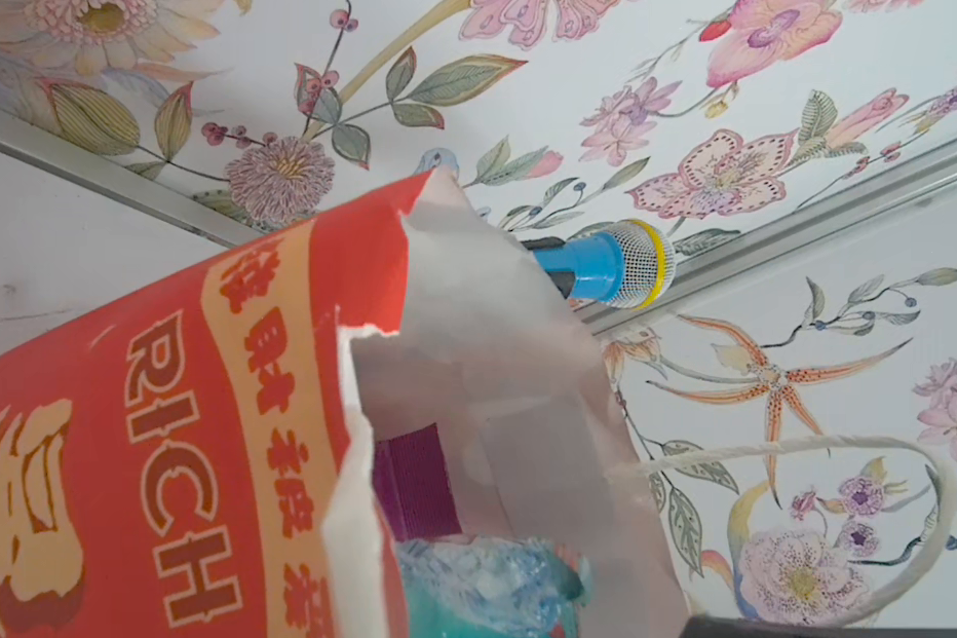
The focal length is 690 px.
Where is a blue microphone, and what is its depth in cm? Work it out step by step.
Position in the image: (619, 265)
Opposite edges: (596, 231), (612, 306)
Span in pixels = √((612 - 596)² + (306 - 231)²) = 77 px
Actual span ≈ 4.3 cm
Depth = focal length × actual span / span in pixels = 690 × 4.3 / 77 = 38.5 cm
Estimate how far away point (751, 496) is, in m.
0.753
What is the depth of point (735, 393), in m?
0.783
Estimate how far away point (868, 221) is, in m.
0.731
